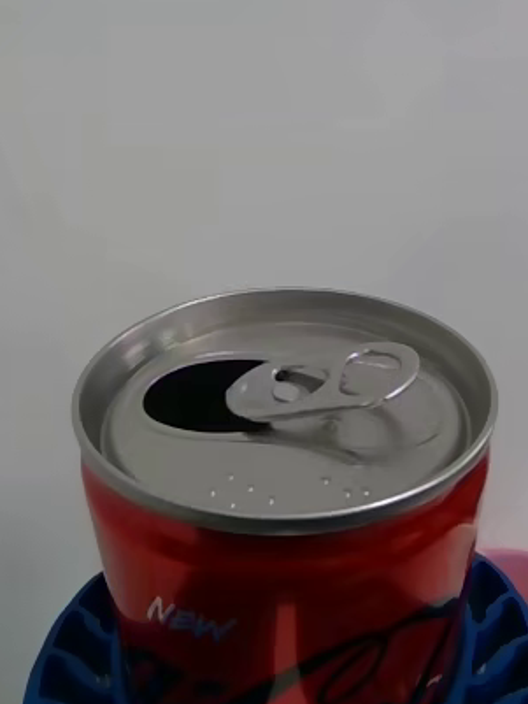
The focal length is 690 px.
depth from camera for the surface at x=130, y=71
Around 202 millimeters.
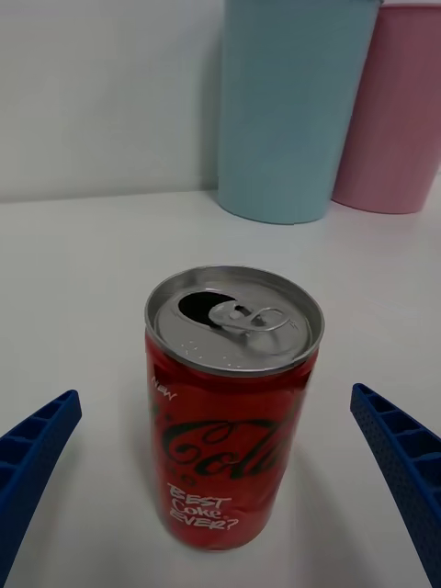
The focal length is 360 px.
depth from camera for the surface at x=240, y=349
Around 98 millimeters.
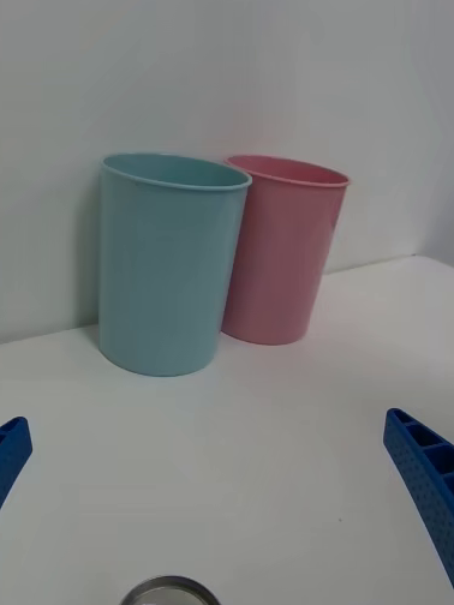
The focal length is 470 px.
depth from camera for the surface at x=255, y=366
Around 602 millimeters.
